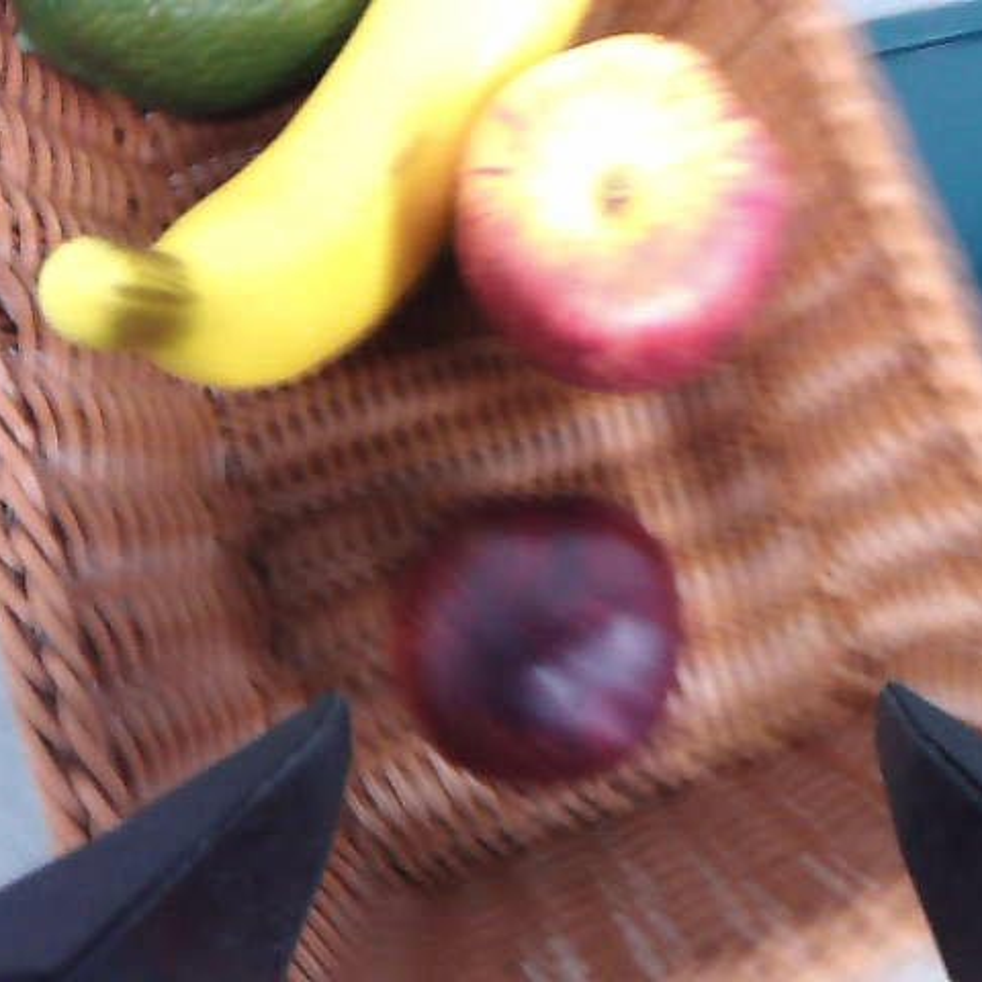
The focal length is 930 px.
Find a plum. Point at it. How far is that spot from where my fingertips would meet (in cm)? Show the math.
Where the fingertips would meet: at (624, 715), depth ≈ 12.3 cm
Plum: at (543, 641), depth ≈ 16.8 cm
Forward = object depth - fingertip depth = 16.8 - 12.3 = 4.5 cm
Right of the fingertips ≈ -1.4 cm
Down from the fingertips ≈ -0.3 cm
Total distance = √(forward² + right² + down²) = √(4.5² + (-1.4)² + (-0.3)²) = 4.7 cm
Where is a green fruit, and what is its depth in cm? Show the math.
Position in the image: (195, 41)
Edges: (46, 58), (332, 58)
Size in pixels = 332 - 46 = 286 px
True size ≈ 6.4 cm
Depth = focal length · true size / size in pixels = 930 · 6.4 / 286 = 20.8 cm
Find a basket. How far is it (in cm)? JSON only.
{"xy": [868, 514], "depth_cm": 22.0}
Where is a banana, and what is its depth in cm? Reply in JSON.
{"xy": [318, 228], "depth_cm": 18.6}
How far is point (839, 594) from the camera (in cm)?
23.4
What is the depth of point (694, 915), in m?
0.181
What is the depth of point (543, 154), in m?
0.182
